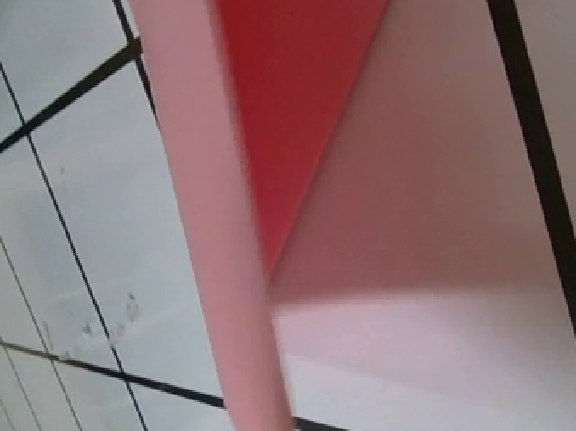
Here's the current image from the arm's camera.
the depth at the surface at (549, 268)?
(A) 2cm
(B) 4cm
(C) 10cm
C
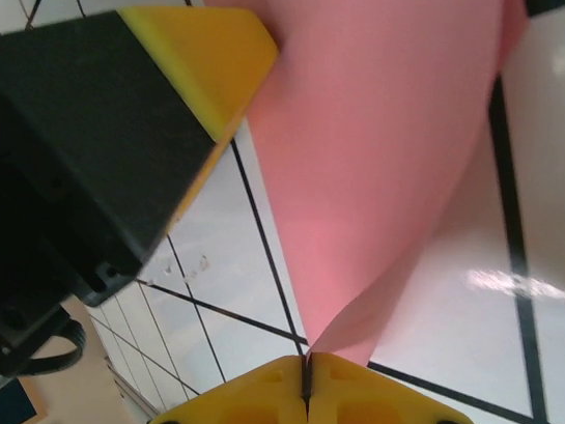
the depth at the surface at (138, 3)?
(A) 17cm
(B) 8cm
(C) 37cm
A
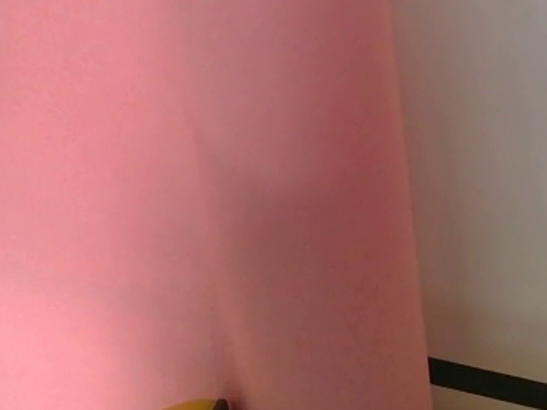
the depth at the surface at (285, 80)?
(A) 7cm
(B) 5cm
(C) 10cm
A
